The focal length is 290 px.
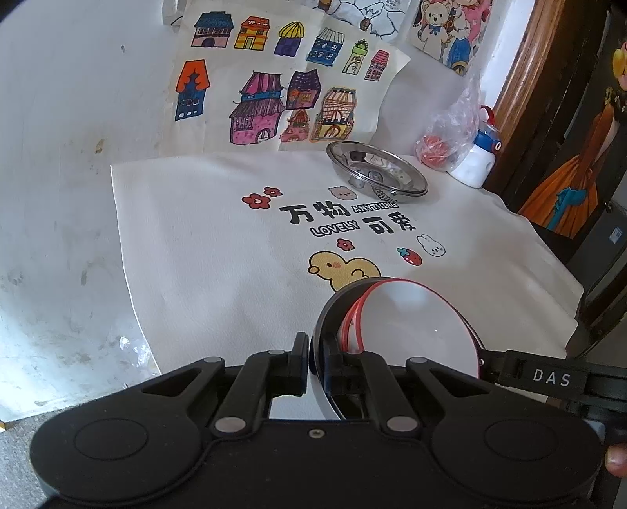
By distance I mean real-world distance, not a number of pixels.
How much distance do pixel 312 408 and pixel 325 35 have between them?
0.448 m

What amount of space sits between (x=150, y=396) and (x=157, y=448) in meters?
0.021

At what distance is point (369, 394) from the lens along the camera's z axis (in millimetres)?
75

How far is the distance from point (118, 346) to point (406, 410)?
639mm

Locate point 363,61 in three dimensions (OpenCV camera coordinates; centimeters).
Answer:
(7.8, -34.3, 38.8)

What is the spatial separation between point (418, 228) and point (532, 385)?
27.7cm

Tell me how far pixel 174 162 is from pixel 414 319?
13.10 inches

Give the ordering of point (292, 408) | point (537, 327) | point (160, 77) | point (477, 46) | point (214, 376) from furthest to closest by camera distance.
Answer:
point (477, 46), point (537, 327), point (160, 77), point (292, 408), point (214, 376)

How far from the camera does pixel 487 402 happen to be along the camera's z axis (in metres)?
0.061

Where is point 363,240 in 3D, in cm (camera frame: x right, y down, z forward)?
(5.2, -3.3, 32.1)

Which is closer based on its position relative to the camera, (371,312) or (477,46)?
(371,312)

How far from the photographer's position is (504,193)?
81.4cm

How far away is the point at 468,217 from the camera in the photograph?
1.551 feet

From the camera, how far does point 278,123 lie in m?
0.399

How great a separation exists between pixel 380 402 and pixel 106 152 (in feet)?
1.281

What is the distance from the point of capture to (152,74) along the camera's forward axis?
0.800 ft

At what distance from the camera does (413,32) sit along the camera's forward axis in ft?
1.233

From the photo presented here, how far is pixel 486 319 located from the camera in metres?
0.287

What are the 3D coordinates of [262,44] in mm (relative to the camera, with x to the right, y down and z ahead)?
(-69, -291, 291)

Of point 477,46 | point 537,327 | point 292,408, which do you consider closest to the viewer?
point 292,408

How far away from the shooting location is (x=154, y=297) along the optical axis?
195 millimetres

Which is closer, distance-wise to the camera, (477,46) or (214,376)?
(214,376)

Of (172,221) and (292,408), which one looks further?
(172,221)
